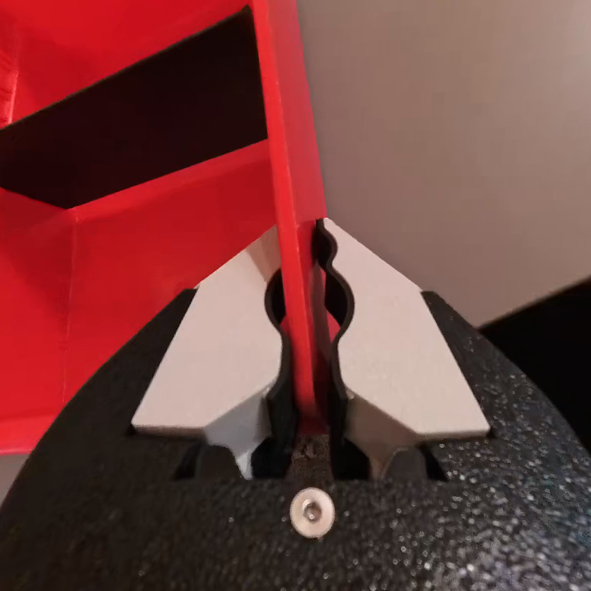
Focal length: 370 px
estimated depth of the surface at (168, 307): 92 mm
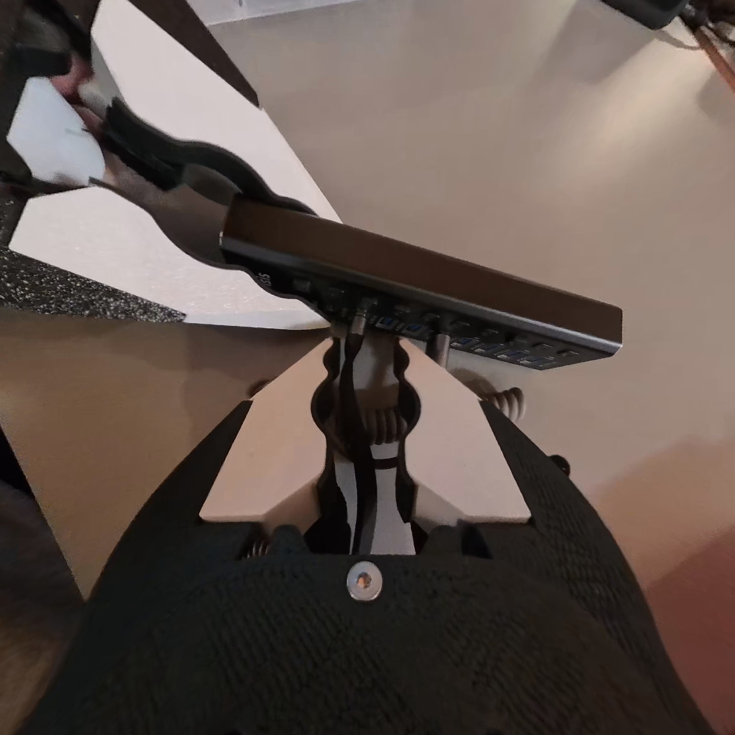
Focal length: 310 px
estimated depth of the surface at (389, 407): 150 mm
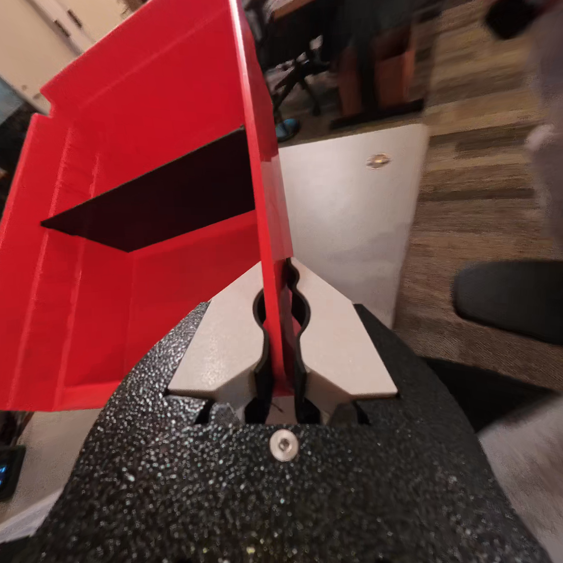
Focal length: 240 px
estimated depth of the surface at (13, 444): 433 mm
